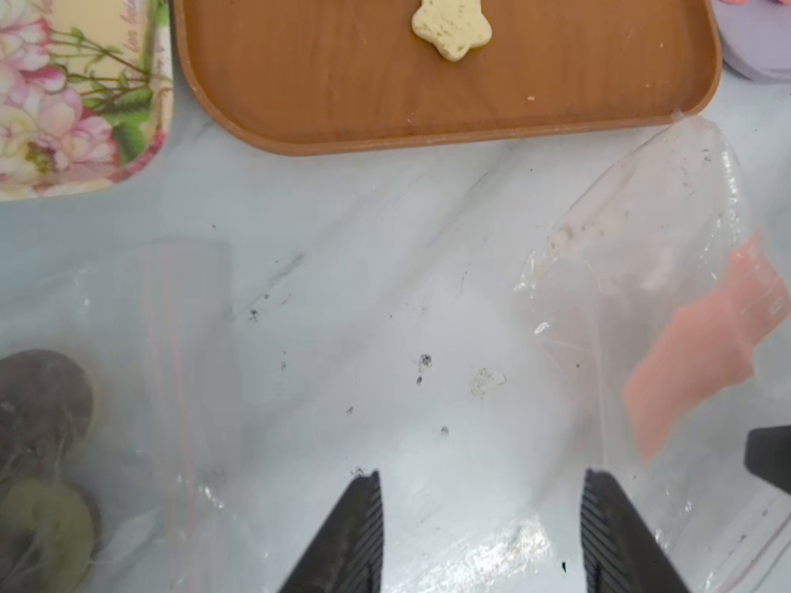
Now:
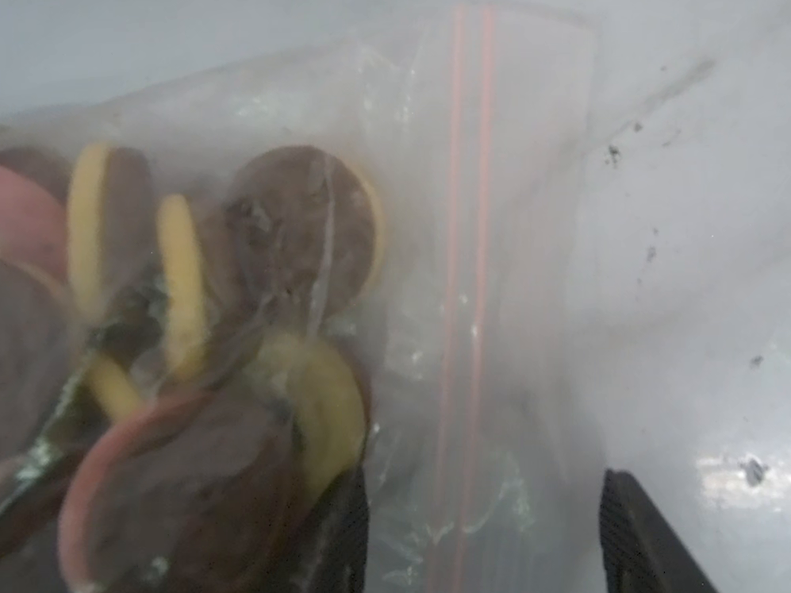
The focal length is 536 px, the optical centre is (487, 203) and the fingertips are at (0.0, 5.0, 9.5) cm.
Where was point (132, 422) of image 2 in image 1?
out of view
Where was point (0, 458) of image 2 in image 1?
out of view
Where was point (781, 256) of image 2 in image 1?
[353, 349]
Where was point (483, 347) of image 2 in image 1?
[186, 448]
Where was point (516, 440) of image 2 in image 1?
[215, 503]
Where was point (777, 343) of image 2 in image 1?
[359, 397]
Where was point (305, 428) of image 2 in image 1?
[44, 544]
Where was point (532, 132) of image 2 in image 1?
[202, 310]
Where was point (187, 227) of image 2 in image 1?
out of view
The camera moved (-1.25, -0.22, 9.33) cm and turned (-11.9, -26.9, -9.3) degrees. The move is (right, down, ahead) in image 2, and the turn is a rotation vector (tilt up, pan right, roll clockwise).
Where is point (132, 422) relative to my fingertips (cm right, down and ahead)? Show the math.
Same point in image 1: out of view, so can't triangulate
Depth by eye ~ 8.1 cm
Right of the camera ~ -5.4 cm
Down from the camera ~ 3.1 cm
Offset = (right, down, depth) - fingertips = (-5.4, 3.1, 8.1) - (0.0, 5.0, 9.5) = (-5.4, -1.9, -1.4) cm
Between the fingers? no
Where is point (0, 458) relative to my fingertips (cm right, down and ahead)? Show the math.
Same point in image 1: out of view, so can't triangulate
Depth by eye ~ 7.8 cm
Right of the camera ~ -7.1 cm
Down from the camera ~ 3.5 cm
Offset = (right, down, depth) - fingertips = (-7.1, 3.5, 7.8) - (0.0, 5.0, 9.5) = (-7.1, -1.5, -1.7) cm
Between the fingers? no
